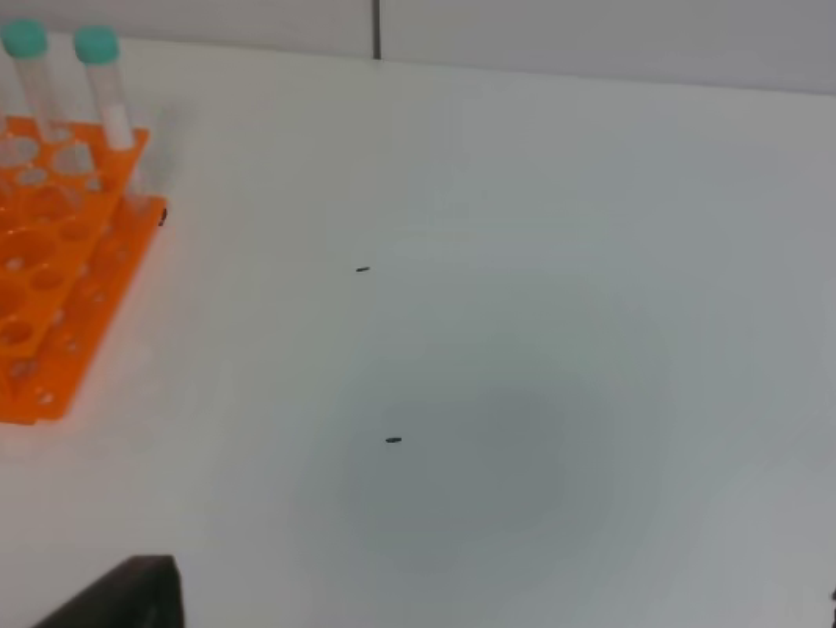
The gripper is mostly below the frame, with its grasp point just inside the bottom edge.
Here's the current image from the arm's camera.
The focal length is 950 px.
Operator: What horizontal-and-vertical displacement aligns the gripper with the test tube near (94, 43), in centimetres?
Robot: left by 17.9 centimeters, up by 4.3 centimeters
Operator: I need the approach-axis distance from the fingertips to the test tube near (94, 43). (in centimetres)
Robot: 40.6 centimeters
